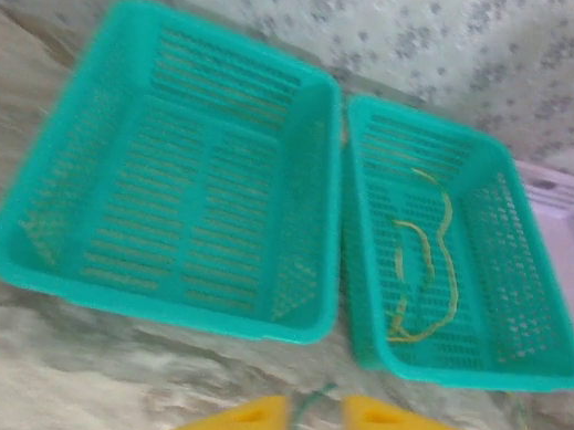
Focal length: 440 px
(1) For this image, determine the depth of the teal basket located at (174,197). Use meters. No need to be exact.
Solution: 0.48
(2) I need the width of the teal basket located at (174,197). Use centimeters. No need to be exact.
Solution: 26
